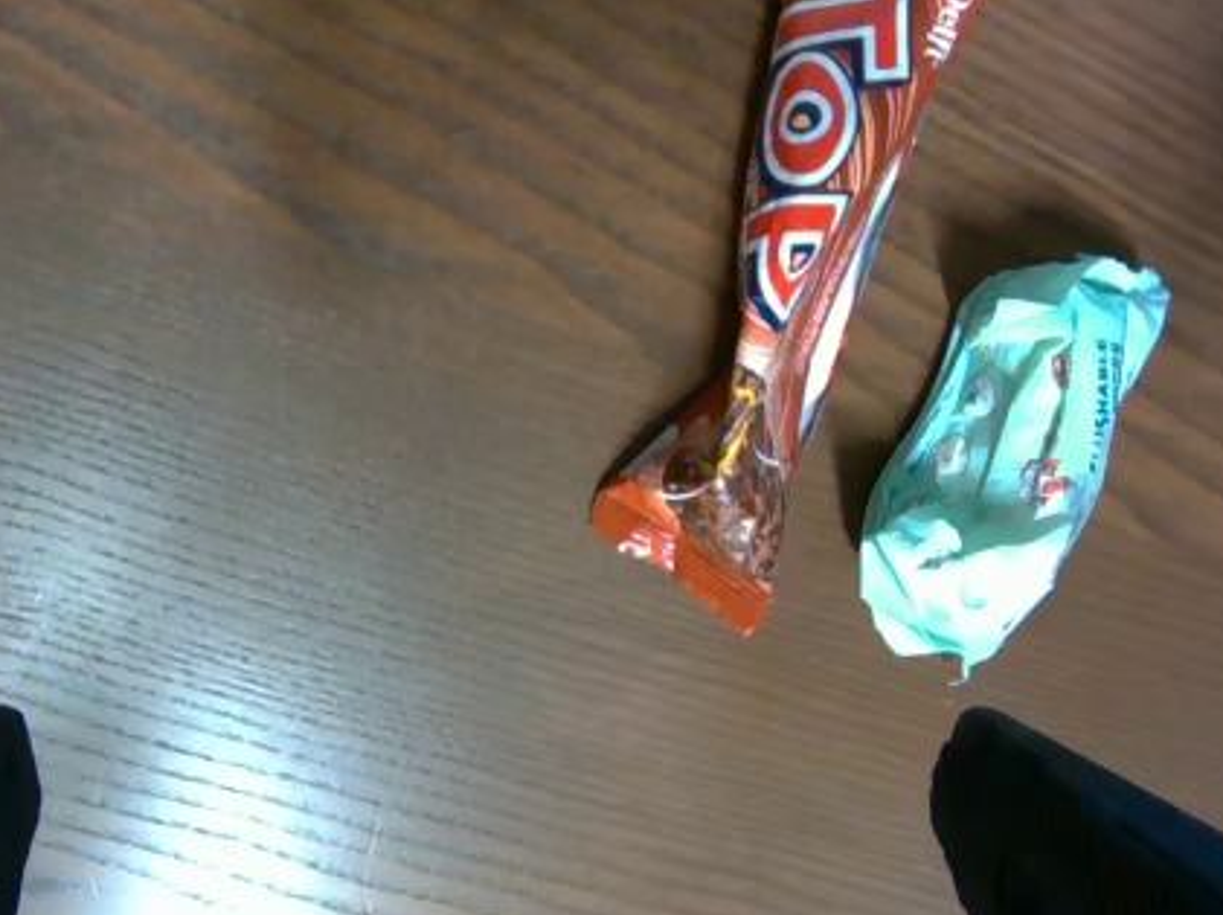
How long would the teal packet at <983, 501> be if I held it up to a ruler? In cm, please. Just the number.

11.3

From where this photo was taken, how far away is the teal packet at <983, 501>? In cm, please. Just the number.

24.3

